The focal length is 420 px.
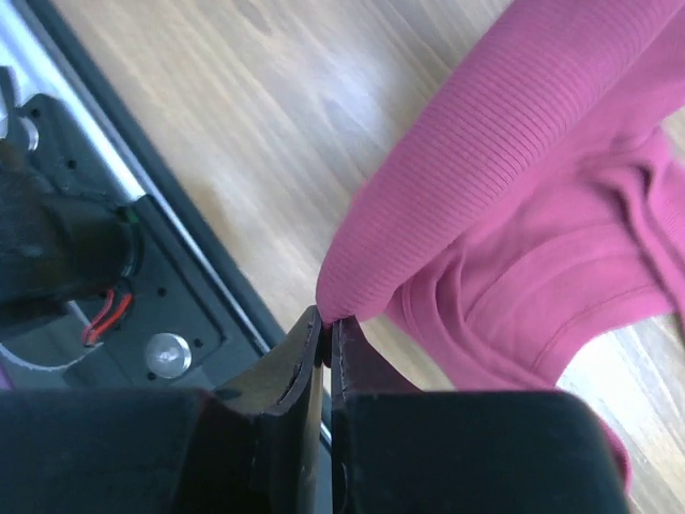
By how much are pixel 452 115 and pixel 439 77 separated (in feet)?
0.423

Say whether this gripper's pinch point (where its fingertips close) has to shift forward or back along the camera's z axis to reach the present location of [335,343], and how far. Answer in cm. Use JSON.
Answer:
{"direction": "back", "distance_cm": 4.3}

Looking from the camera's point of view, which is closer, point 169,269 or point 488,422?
point 488,422

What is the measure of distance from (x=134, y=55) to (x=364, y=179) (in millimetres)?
166

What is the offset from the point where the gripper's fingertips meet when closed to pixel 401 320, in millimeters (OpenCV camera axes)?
(40, 17, 106)

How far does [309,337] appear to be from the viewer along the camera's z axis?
10.9 centimetres

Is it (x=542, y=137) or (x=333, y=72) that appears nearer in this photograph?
(x=542, y=137)

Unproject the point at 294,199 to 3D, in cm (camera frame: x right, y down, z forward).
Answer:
(-3.1, -3.7, 26.2)

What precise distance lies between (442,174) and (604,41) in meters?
0.062

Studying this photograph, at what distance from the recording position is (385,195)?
0.139m

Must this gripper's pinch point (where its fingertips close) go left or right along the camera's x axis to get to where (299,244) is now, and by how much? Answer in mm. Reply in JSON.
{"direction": "left", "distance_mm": 23}

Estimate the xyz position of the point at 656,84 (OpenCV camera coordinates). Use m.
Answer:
(0.162, -0.091, 0.217)

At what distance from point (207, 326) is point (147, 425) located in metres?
0.249

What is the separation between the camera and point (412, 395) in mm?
34

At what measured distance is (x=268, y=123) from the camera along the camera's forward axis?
259 mm

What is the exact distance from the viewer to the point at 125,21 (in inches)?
10.35

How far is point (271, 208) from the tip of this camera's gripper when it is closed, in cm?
13.2

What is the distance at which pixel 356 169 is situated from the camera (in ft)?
0.839

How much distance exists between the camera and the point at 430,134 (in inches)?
5.37

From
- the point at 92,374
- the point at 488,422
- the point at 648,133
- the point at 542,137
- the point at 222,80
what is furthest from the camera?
the point at 92,374

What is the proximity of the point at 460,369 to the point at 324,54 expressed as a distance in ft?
0.674

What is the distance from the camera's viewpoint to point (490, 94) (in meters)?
0.130

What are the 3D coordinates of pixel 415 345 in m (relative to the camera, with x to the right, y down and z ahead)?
(0.044, 0.053, 0.263)

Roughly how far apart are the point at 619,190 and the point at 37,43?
14.42 inches

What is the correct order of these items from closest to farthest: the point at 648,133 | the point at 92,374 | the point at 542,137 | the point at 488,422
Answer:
the point at 488,422 → the point at 542,137 → the point at 648,133 → the point at 92,374

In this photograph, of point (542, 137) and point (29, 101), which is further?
point (29, 101)

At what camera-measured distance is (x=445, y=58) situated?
24.5 centimetres
